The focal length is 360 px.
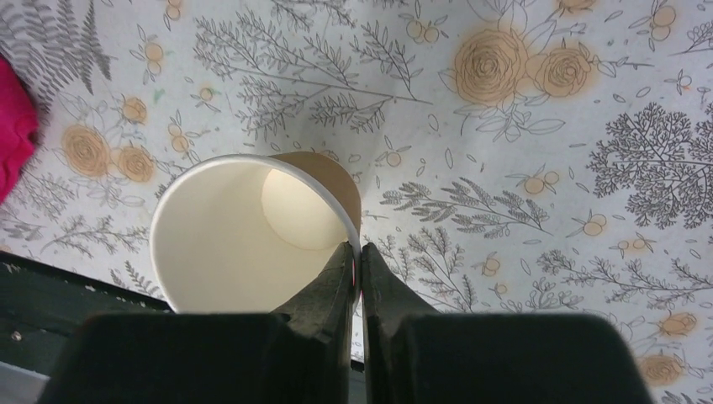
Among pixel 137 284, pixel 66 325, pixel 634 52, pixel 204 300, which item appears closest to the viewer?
pixel 204 300

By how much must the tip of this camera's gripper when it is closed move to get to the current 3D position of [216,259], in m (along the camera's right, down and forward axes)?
(-0.069, 0.008, 0.027)

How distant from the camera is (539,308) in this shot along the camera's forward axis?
0.254m

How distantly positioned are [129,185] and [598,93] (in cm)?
32.2

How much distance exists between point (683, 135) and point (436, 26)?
0.154 m

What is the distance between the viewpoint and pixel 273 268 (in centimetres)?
19.8

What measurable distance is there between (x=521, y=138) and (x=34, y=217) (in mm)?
381

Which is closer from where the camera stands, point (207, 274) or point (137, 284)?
point (207, 274)

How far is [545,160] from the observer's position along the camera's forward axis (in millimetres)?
221

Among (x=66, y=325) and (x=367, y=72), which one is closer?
(x=367, y=72)

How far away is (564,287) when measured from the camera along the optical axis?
0.246m

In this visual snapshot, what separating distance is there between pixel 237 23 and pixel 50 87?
15.3 centimetres

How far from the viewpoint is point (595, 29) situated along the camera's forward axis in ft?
0.639

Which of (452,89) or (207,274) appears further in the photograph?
(452,89)

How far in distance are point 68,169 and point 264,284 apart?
8.26 inches

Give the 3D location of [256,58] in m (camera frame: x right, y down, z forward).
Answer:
(-0.065, -0.093, 0.229)

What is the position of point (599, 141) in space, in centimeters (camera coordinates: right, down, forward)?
(14.1, -3.8, 21.3)

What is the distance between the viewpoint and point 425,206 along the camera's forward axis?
9.57 inches

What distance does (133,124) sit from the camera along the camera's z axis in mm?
257

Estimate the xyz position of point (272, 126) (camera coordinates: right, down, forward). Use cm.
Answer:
(-5.8, -5.3, 24.2)

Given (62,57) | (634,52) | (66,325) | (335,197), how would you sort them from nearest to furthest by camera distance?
1. (335,197)
2. (634,52)
3. (62,57)
4. (66,325)

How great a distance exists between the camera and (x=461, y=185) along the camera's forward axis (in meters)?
0.235

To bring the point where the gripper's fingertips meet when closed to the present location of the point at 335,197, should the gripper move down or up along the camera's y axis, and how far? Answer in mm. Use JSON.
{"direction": "up", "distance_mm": 21}

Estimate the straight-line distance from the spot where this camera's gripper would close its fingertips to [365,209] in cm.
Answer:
10.2

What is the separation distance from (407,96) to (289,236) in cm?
11.1

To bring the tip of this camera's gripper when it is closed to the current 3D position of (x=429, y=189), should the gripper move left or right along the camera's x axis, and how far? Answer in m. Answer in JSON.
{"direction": "right", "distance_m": 0.046}

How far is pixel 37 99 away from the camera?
26.3 centimetres
